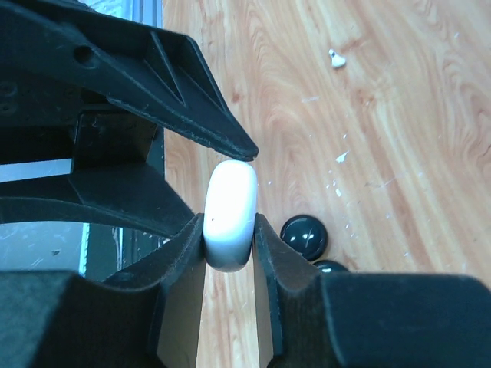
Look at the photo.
> how long is the white round charging case at (230, 215)
Approx. 1.8 inches
> How far away from the viewer does the earbud at (336, 58) sit?
Approx. 15.3 inches
> Depth reading at the white round charging case at (230, 215)?
Approx. 4.4 inches
